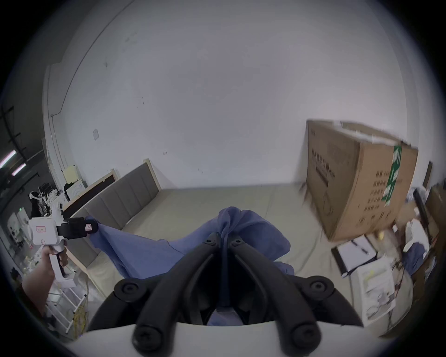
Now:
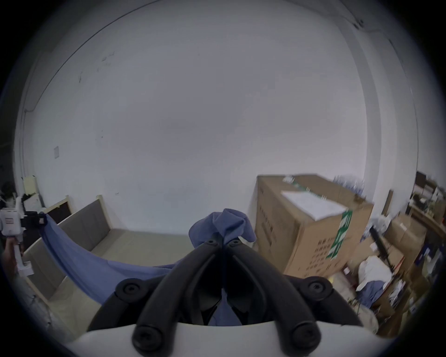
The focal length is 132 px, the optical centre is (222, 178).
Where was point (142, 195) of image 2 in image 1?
[191, 149]
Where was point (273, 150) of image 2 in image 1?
[319, 94]
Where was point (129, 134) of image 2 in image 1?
[172, 94]
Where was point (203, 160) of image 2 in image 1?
[252, 106]
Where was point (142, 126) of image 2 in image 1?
[185, 83]
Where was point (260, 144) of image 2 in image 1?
[305, 88]
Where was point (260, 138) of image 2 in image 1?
[304, 82]
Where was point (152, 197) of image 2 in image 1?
[201, 149]
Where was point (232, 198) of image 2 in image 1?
[283, 144]
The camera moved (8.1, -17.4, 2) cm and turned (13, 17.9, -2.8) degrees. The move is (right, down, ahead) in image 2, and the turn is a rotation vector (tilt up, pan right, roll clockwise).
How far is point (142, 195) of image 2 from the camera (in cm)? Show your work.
In image 1: (191, 149)
Lens distortion: too large to triangulate
Estimated depth ≈ 98.6 cm
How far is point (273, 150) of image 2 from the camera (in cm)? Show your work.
In image 1: (319, 94)
Lens distortion: too large to triangulate
Estimated depth ≈ 91.5 cm
